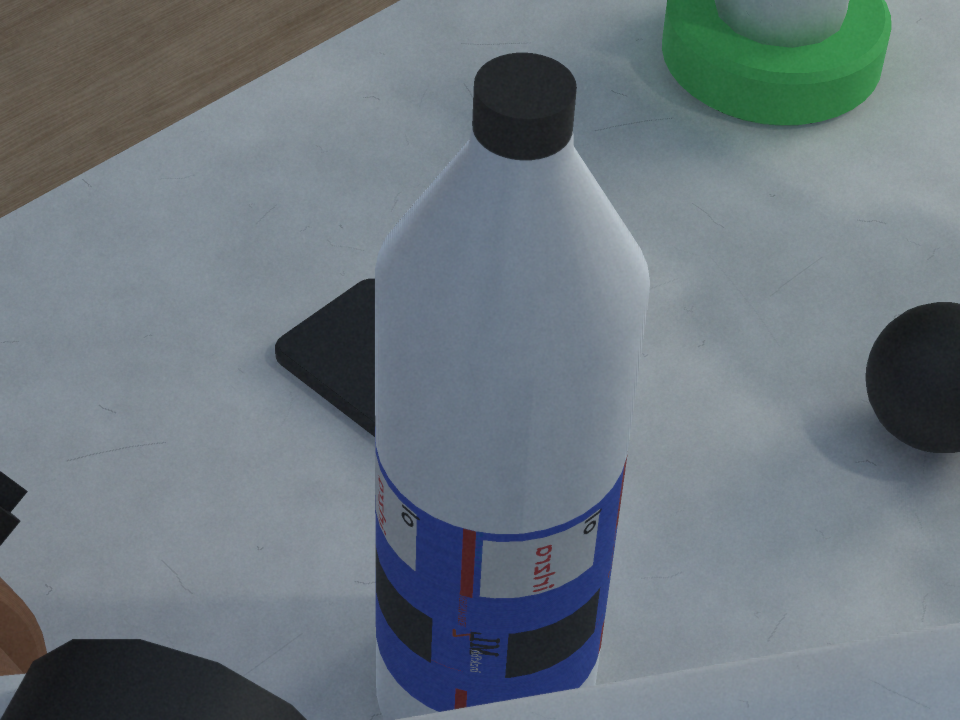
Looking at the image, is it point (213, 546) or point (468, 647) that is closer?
point (468, 647)

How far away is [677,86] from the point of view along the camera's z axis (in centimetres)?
108.3

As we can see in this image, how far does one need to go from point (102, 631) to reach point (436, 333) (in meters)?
0.279

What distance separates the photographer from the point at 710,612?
85.3 cm

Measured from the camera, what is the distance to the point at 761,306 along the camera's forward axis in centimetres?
97.5

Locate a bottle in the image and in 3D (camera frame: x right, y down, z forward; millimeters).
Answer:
(502, 408), at (7, 15, 635)

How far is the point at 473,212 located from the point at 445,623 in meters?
0.179

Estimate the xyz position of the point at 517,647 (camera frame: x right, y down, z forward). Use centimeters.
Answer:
(1.3, 10.3, 73.1)

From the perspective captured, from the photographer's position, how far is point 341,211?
3.310ft

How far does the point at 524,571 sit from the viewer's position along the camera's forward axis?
0.698 meters

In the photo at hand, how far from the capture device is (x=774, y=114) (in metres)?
1.054

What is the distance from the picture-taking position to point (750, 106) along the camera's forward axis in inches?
41.47

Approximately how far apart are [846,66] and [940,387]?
238 millimetres

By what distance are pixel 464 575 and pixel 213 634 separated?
0.573 feet

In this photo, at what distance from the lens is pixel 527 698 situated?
0.498 m

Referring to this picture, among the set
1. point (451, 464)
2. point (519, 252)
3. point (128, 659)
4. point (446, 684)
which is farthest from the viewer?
point (446, 684)

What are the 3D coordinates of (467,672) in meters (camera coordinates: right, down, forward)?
(-0.005, 0.113, 0.743)

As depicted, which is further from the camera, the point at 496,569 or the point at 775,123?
the point at 775,123
